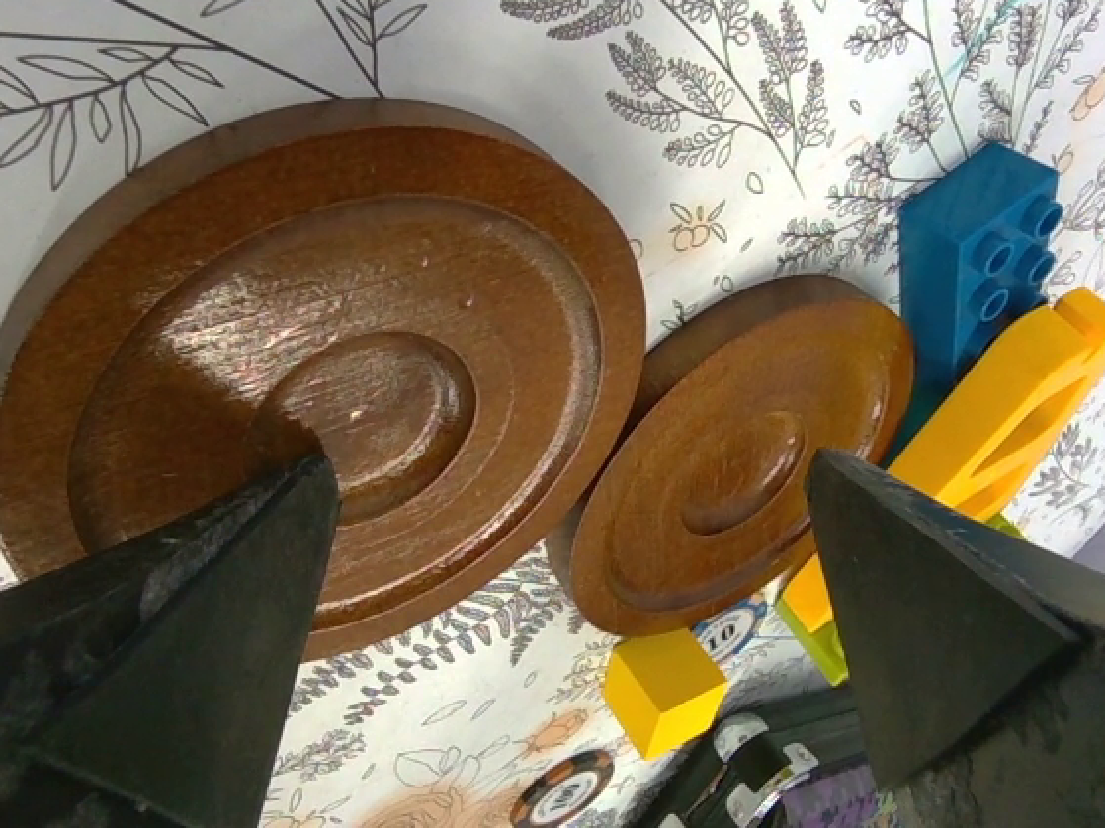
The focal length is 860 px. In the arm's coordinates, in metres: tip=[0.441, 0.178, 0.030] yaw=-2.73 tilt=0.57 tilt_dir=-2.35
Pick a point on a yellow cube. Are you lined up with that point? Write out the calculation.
Yellow cube: pixel (667, 684)
Where the gripper would land: (523, 412)
Gap right in the picture: about 0.038 m
Gap up in the picture: about -0.118 m
Picture right, in the arm's axes = (cos(yaw), sin(yaw)) = (cos(-2.73), sin(-2.73)) = (-0.916, -0.400)
Picture up, in the arm's axes = (-sin(yaw), cos(yaw)) = (0.400, -0.916)
Move = gap right * picture right + gap up * picture up = 0.038 * (-0.916, -0.400) + (-0.118) * (0.400, -0.916) = (-0.082, 0.093) m
Goal = tip + move = (0.441, 0.178) + (-0.082, 0.093) = (0.359, 0.271) m
Length of the move = sqrt((-0.082)^2 + 0.093^2) = 0.124 m
Lined up (within 0.02 m)? 0.124 >= 0.02, so no
